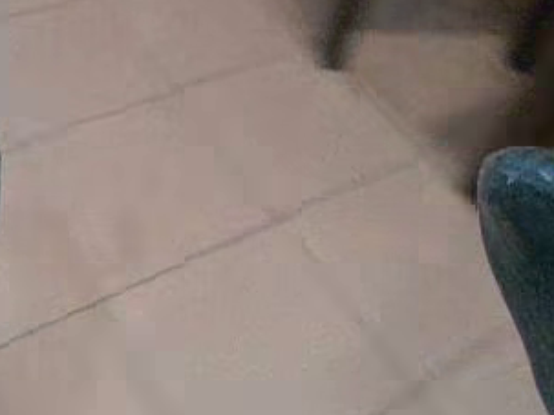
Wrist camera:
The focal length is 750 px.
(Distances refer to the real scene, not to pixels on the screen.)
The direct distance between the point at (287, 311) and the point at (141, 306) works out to 18 centimetres.
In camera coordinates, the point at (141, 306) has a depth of 91 centimetres.
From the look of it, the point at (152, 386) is 86 centimetres from the camera.
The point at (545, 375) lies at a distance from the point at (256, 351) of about 83 centimetres.
